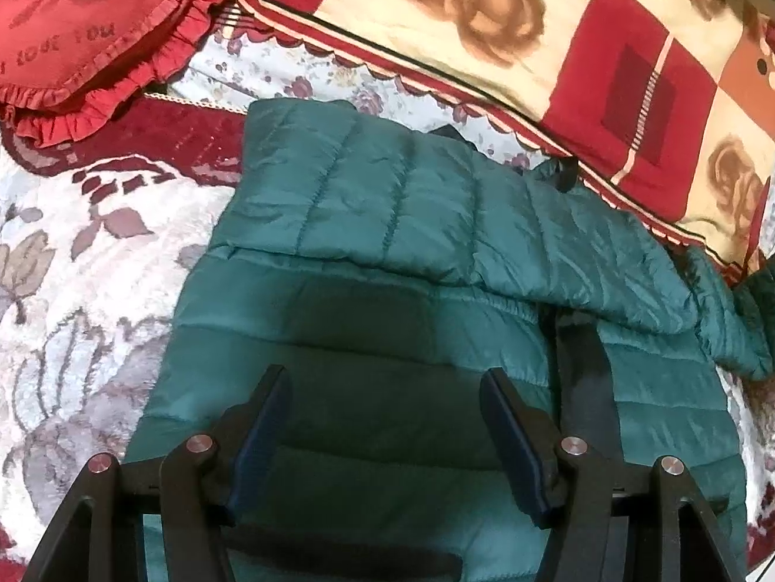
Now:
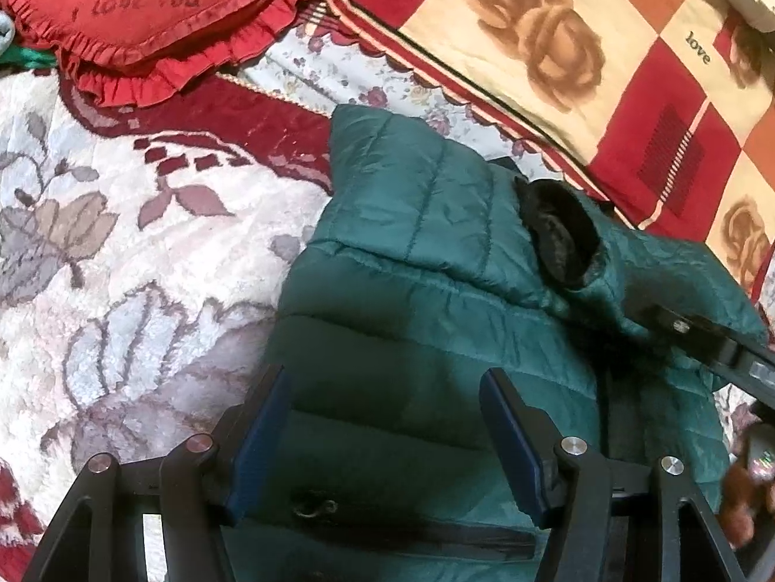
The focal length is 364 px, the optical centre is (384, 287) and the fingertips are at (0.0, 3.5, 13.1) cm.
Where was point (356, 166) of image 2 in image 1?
[251, 163]
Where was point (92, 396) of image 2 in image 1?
[35, 421]
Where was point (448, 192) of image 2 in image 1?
[350, 173]
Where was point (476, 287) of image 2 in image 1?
[387, 272]
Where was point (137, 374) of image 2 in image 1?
[67, 397]
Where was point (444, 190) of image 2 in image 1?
[345, 172]
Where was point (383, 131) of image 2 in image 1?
[285, 120]
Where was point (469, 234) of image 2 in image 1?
[372, 216]
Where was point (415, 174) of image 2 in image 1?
[312, 160]
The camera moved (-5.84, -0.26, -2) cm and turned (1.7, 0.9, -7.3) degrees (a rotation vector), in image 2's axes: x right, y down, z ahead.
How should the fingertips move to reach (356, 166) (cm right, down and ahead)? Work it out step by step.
Same point in image 1: (251, 163)
Lens distortion: too large to triangulate
Depth by eye ≈ 23.6 cm
Right of the camera ≈ -1.9 cm
Down from the camera ≈ -8.2 cm
From the fingertips = (right, down, depth) − fingertips = (-1.9, -8.2, 23.6) − (0.0, 3.5, 13.1) = (-1.9, -11.7, 10.5) cm
Between the fingers? no
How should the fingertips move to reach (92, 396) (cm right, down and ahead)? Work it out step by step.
Same point in image 1: (35, 421)
Lens distortion: too large to triangulate
Depth by eye ≈ 13.8 cm
Right of the camera ≈ -15.2 cm
Down from the camera ≈ 5.7 cm
From the fingertips = (right, down, depth) − fingertips = (-15.2, 5.7, 13.8) − (0.0, 3.5, 13.1) = (-15.2, 2.2, 0.7) cm
Between the fingers? no
